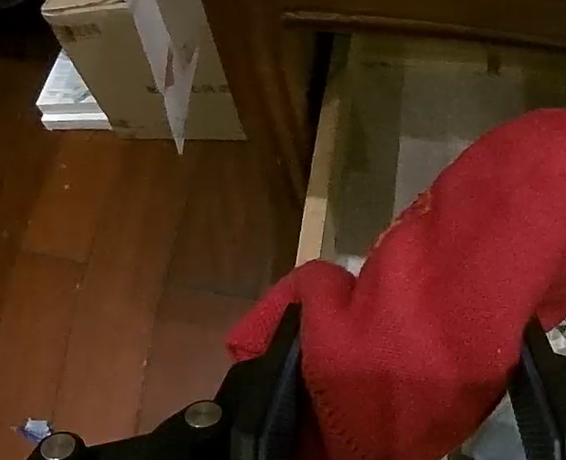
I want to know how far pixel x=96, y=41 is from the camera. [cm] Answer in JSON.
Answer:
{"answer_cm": 49}
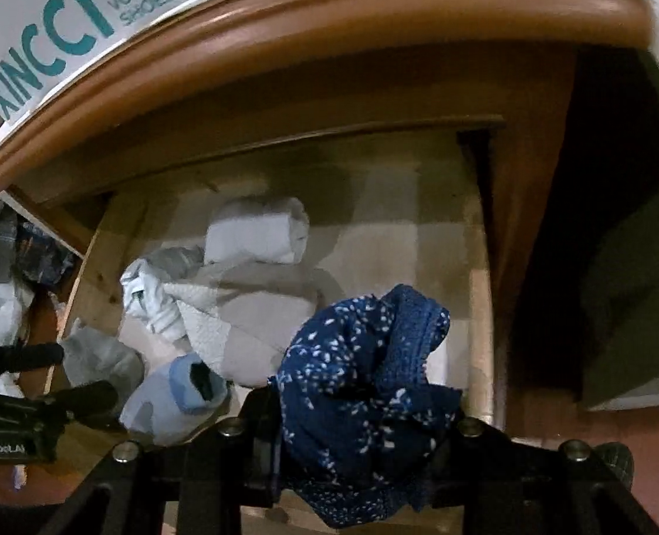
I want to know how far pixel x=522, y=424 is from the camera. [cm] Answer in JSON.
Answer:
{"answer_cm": 37}
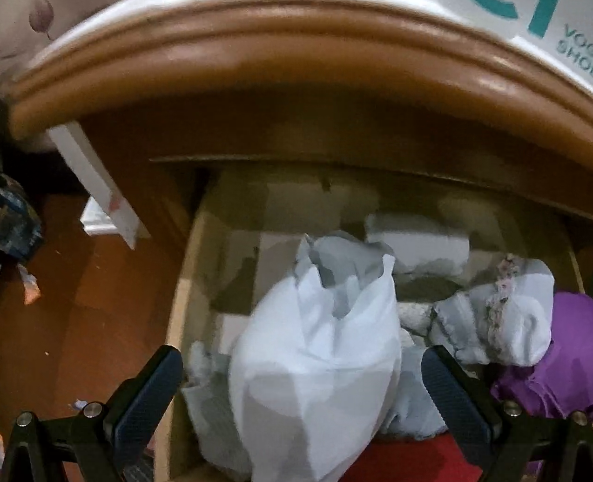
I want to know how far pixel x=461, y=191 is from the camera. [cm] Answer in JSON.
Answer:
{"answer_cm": 31}
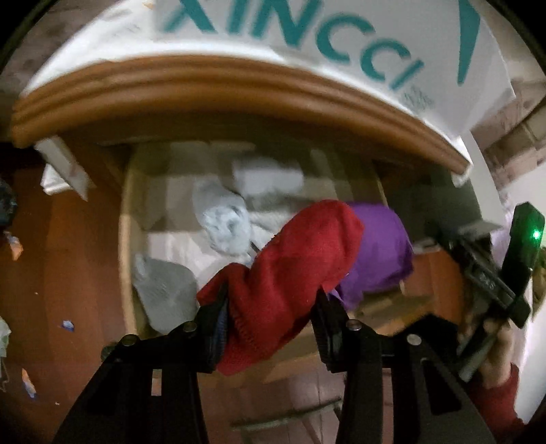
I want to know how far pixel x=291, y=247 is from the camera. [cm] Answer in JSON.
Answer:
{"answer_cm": 11}
